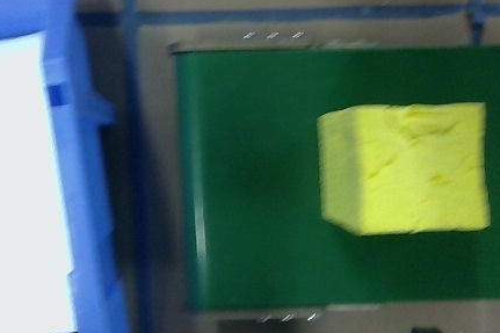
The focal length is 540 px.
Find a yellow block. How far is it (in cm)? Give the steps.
Location: (400, 167)
Opposite edges: (320, 171), (483, 165)
Size in pixels = √((483 - 320)² + (171 - 165)²) = 163 px
True size ≈ 8.3 cm
Distance = focal length × true size / size in pixels = 540 × 8.3 / 163 = 27.5 cm
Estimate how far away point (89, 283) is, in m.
0.23
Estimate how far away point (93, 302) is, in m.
0.23
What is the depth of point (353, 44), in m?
0.37
